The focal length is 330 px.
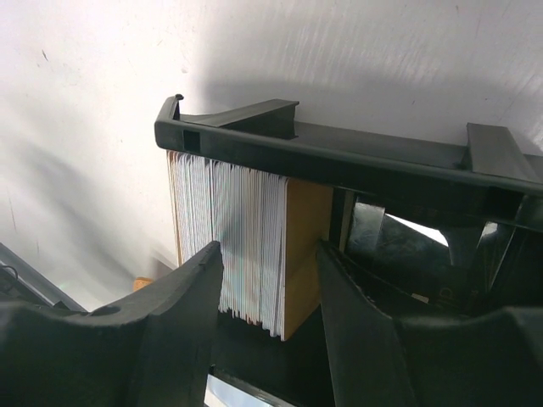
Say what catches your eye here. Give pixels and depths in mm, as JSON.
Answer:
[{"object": "tan-orange card", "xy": [306, 255], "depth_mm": 143}]

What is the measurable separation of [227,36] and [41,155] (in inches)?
9.18

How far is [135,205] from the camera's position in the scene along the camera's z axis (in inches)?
10.64

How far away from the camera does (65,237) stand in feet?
1.115

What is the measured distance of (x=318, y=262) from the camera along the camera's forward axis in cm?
13.7

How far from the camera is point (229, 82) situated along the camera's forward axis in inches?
7.22

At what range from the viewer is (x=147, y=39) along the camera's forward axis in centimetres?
19.9

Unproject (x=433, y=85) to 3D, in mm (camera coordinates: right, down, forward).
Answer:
(68, -50, 140)

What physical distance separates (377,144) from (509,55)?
57 mm

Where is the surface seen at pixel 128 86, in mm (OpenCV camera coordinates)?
(-95, -78, 220)

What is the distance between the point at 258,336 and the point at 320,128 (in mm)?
106

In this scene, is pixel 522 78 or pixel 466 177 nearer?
pixel 466 177

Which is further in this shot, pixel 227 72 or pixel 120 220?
pixel 120 220

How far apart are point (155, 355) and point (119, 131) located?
8.54 inches

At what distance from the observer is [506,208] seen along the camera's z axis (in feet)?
0.225

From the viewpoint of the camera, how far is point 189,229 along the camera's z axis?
150 mm

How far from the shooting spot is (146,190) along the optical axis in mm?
255

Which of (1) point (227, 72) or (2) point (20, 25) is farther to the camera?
(2) point (20, 25)
